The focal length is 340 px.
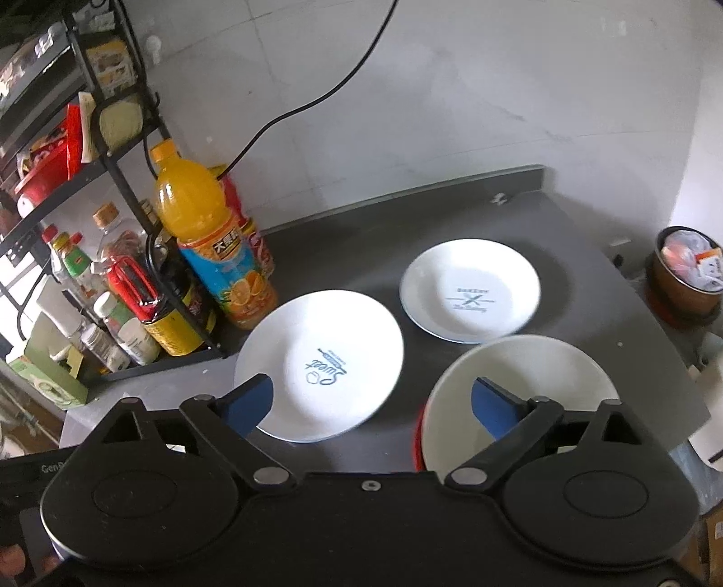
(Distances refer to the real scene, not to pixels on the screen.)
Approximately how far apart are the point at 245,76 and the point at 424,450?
0.487 meters

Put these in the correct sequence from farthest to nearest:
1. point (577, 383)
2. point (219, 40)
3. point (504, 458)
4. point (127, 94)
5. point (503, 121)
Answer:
point (503, 121) → point (219, 40) → point (127, 94) → point (577, 383) → point (504, 458)

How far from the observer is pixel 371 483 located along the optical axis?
5.5 centimetres

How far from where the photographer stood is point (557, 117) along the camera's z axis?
46.3 centimetres

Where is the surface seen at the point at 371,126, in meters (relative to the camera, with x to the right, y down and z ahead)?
(-0.001, -0.258, 0.453)

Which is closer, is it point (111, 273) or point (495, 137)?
point (111, 273)

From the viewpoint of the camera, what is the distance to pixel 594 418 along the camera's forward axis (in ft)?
0.230

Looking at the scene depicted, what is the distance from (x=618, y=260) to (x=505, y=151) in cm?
53.2

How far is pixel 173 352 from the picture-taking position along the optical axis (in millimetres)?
416

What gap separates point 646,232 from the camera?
70.0 cm

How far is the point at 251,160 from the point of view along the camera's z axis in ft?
1.501

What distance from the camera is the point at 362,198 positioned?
1.769ft

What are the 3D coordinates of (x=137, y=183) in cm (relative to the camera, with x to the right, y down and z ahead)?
(-38.8, -19.2, 42.6)

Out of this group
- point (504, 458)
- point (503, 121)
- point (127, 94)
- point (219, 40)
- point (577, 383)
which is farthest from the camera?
point (503, 121)

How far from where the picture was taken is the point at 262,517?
0.044 meters

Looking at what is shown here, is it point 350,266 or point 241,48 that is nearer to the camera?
point 241,48

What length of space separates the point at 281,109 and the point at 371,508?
1.614 feet

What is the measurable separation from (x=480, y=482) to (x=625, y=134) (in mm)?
771

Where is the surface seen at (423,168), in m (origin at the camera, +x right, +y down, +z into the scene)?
(0.083, -0.215, 0.514)

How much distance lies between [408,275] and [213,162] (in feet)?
1.127

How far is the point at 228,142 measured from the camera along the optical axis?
42.7 cm

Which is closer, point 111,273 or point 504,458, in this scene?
point 504,458

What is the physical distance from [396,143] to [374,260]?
188 mm
